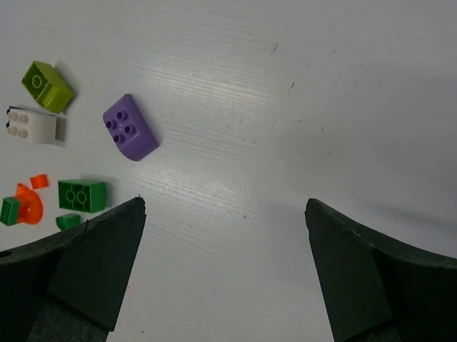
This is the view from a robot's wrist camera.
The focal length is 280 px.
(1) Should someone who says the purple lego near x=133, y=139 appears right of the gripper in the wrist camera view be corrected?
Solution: Yes.
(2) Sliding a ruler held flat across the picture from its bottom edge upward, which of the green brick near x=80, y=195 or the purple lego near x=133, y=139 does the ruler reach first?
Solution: The green brick.
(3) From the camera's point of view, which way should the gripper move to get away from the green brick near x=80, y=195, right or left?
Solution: Right.
